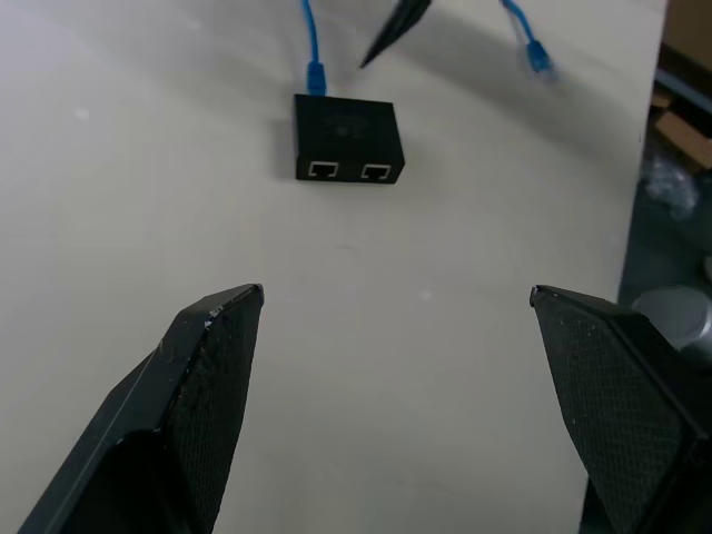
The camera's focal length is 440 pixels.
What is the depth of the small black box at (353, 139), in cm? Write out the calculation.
True span ≈ 4.8 cm
Opposite edges: (296, 137), (400, 141)
Span in the image = √((400 - 296)² + (141 - 137)²) = 104 px
Distance = focal length × true span / span in the image = 440 × 4.8 / 104 = 20.3 cm
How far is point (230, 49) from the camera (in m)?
0.228
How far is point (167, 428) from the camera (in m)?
0.057
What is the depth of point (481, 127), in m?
0.246
